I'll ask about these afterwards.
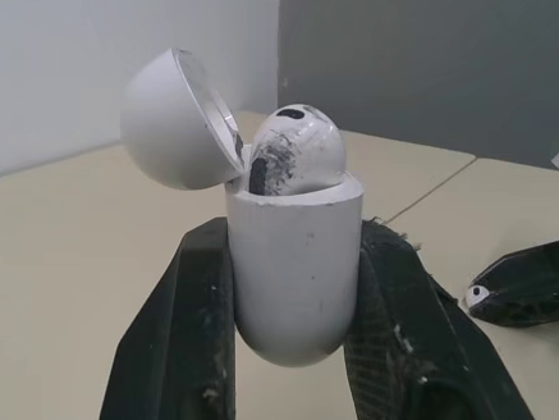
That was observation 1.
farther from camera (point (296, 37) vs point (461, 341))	point (296, 37)
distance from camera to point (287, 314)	7.3 centimetres
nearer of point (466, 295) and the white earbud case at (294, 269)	the white earbud case at (294, 269)
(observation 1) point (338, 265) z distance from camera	7.2 centimetres
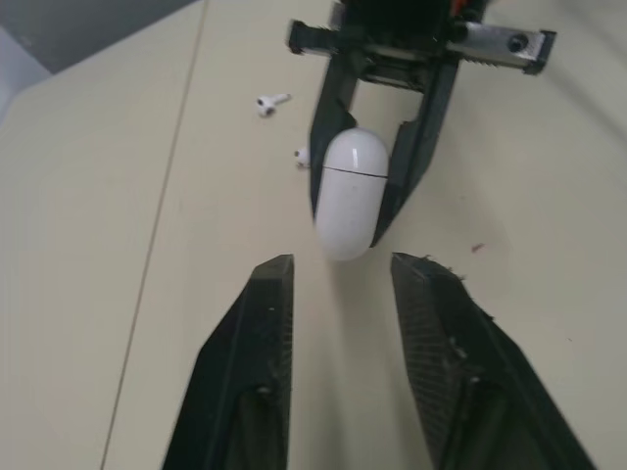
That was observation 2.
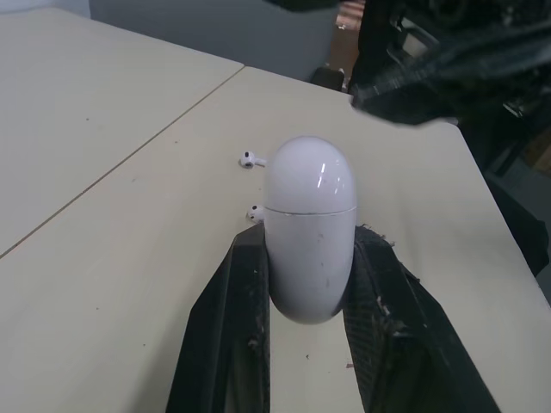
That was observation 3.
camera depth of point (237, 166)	33.3 centimetres
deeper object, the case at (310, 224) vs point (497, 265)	point (497, 265)
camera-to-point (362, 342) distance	6.9 centimetres
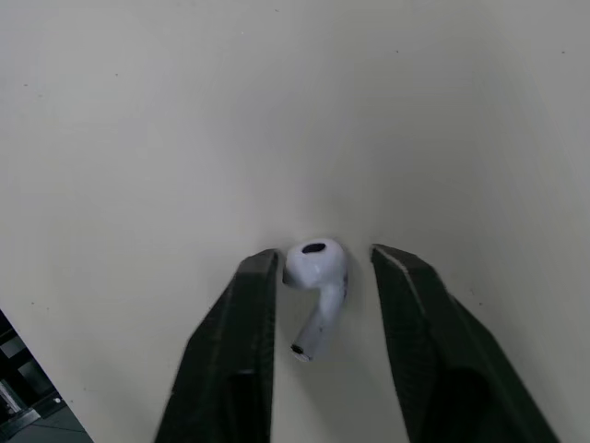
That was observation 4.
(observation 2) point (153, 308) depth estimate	25.9 centimetres
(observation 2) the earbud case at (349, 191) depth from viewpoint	12.7 centimetres
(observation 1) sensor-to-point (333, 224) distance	7.0 centimetres
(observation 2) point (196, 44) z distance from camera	47.0 centimetres
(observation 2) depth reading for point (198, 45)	46.7 centimetres
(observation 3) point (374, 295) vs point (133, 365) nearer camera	point (374, 295)
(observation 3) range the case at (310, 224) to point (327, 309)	1.9 centimetres
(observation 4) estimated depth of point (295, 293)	10.6 centimetres
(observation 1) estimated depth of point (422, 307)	6.7 centimetres
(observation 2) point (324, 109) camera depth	15.5 centimetres
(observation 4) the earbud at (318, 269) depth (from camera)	8.8 centimetres
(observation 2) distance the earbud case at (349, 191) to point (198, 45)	43.2 centimetres
